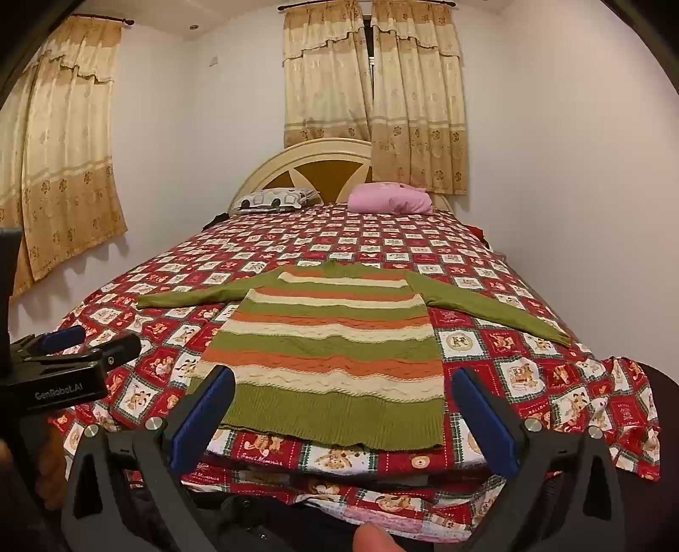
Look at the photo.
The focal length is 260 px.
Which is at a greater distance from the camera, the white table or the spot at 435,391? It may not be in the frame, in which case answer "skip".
skip
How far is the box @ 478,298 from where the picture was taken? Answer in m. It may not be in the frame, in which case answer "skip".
skip
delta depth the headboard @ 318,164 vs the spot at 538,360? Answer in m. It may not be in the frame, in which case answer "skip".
My estimate is 1.557 meters.
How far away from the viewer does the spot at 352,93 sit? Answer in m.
1.610 meters from the camera.
